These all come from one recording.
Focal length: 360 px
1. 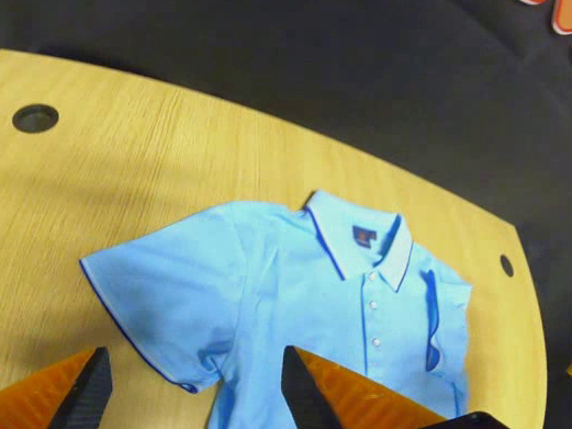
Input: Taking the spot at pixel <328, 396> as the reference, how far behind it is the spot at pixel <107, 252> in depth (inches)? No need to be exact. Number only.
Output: 6
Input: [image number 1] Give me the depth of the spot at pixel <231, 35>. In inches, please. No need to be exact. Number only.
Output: 15
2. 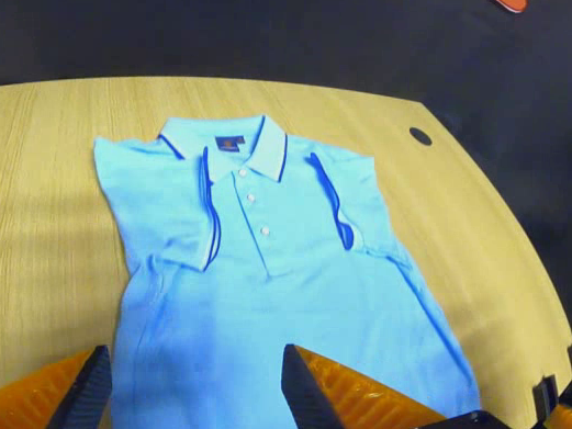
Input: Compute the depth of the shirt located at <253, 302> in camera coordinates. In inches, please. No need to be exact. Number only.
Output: 12
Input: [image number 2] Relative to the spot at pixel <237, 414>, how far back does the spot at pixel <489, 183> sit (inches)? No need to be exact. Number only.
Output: 16
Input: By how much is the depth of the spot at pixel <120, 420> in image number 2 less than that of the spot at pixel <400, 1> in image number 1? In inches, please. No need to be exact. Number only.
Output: 4
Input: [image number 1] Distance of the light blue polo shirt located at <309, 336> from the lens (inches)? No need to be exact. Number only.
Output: 13
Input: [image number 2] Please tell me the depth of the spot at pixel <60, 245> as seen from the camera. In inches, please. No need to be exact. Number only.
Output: 11
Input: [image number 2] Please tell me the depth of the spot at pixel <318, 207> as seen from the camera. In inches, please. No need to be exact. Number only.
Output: 17
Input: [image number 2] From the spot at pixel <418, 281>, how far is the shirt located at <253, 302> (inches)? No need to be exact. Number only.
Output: 8
